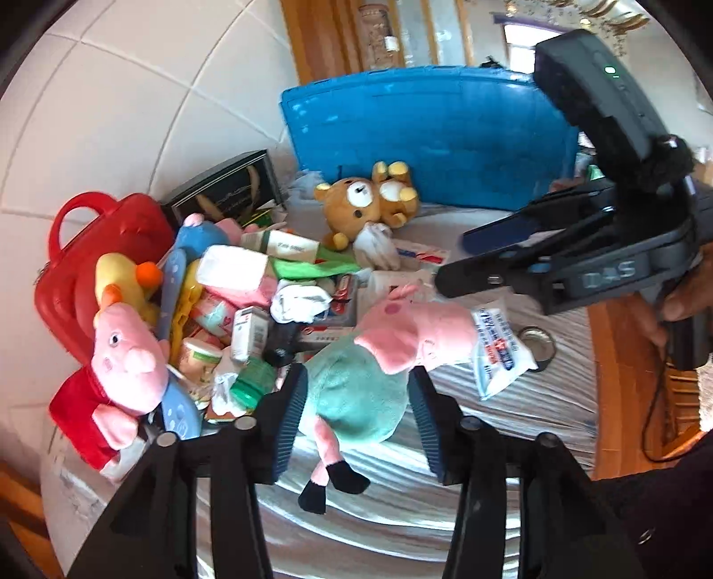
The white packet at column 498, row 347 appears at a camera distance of 238 mm.
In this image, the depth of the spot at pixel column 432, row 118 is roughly 362 mm.
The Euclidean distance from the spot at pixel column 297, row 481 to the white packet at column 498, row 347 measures 226 mm.
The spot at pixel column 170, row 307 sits 269 mm from the camera.
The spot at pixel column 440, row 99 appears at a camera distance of 332 mm.
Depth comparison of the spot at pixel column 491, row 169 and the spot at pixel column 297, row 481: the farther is the spot at pixel column 491, row 169.
